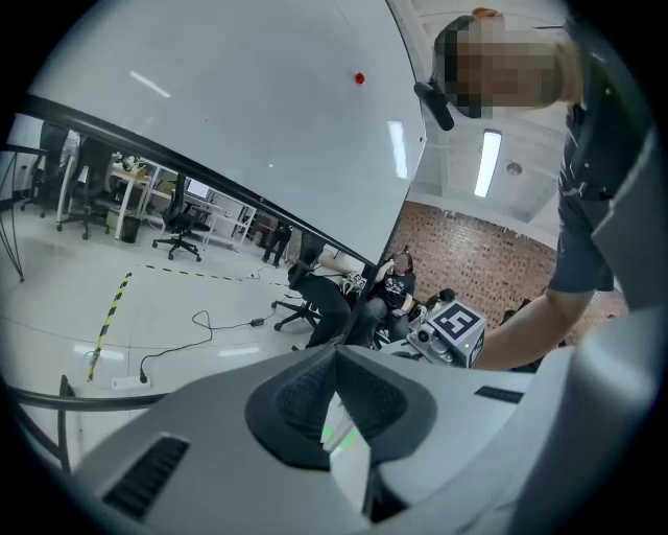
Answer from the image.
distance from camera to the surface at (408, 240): 11.5 ft
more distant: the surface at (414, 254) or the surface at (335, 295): the surface at (414, 254)
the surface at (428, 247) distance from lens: 10.7 ft
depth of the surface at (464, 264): 9.1 ft
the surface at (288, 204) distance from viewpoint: 1.0 ft
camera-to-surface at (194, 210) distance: 5.8 ft
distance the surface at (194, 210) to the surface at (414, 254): 13.8 ft
